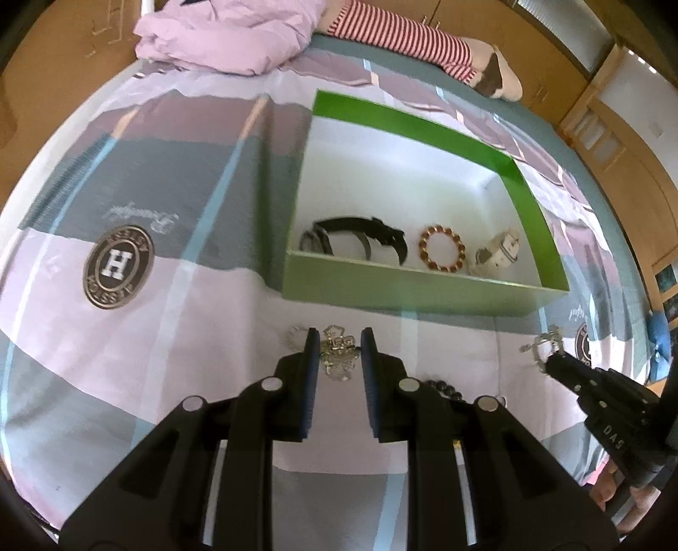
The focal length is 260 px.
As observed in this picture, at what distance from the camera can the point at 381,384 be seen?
81 mm

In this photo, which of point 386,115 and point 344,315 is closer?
point 344,315

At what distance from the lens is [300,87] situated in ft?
1.193

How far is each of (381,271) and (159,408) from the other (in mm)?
184

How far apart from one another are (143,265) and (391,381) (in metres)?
0.213

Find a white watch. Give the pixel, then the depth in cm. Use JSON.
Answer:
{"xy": [498, 251], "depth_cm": 21.1}

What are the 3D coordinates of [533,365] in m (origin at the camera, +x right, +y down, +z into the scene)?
(0.227, 0.112, 0.227)

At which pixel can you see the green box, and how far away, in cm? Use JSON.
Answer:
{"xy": [406, 288], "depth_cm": 17.5}

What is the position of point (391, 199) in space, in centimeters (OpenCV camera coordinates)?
(5.7, -7.7, 27.6)

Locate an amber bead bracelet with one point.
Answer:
(442, 253)

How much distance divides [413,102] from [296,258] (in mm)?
468

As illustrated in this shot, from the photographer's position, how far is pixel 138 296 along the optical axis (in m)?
0.166

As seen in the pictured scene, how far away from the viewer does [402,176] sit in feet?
0.987

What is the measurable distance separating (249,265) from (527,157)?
2.295 ft

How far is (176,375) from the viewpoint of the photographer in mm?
151

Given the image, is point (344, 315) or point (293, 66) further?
point (293, 66)

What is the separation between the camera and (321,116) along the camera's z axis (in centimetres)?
25.8

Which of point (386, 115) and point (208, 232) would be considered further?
point (386, 115)

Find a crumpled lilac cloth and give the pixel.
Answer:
[229, 33]

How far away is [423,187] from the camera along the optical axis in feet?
0.990

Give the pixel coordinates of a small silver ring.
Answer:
(296, 336)

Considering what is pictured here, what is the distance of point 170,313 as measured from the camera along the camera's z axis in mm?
169

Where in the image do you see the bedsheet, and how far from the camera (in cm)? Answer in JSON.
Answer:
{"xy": [126, 339], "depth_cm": 14.8}
